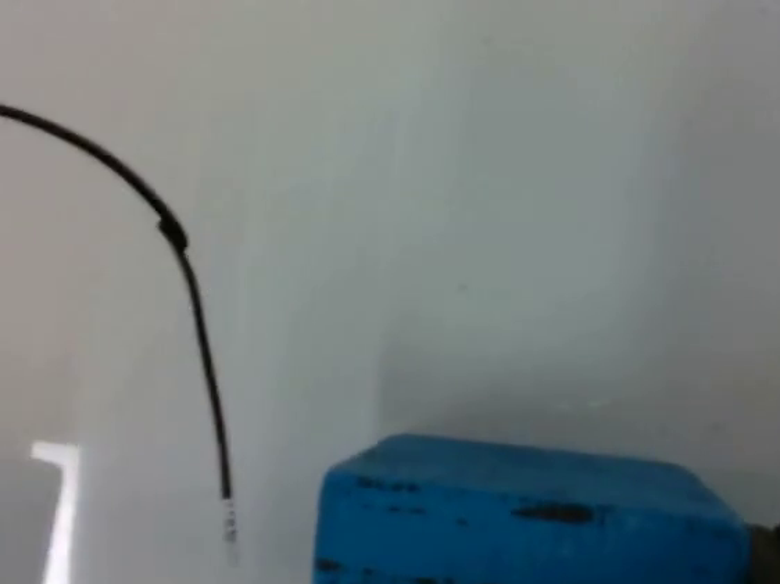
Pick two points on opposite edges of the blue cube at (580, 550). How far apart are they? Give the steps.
Physical size ≈ 5.3 cm
Edge pixels: (314, 550), (750, 550)
Apparent size = 750 − 314 = 436 px
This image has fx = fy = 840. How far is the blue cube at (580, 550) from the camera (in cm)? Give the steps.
Depth = focal length × physical size / apparent size = 840 × 5.3 / 436 = 10.2 cm
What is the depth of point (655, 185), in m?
0.15
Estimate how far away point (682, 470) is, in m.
0.14
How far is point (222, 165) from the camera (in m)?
0.16
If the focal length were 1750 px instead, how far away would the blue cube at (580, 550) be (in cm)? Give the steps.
Depth = focal length × physical size / apparent size = 1750 × 5.3 / 436 = 21.3 cm
